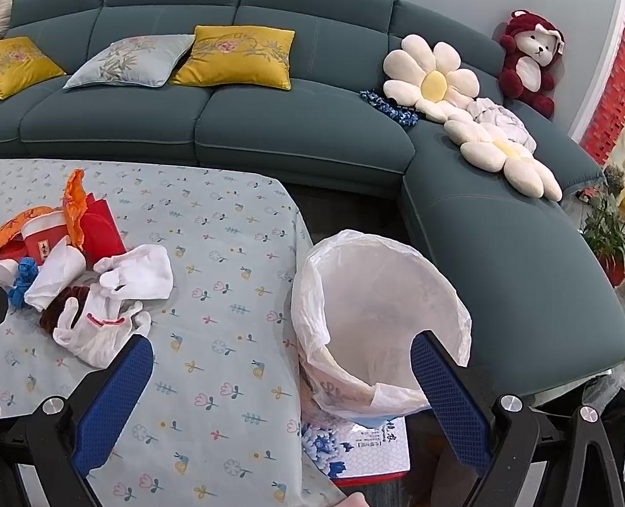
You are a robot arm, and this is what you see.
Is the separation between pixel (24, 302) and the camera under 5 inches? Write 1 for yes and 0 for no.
0
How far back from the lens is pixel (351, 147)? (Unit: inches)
about 37.5 inches
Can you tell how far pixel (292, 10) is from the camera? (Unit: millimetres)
about 1153 millimetres
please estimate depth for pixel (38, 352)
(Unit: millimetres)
about 259 millimetres
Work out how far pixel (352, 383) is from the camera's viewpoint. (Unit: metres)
about 0.318 metres
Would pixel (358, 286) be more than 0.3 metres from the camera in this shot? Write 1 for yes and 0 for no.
1
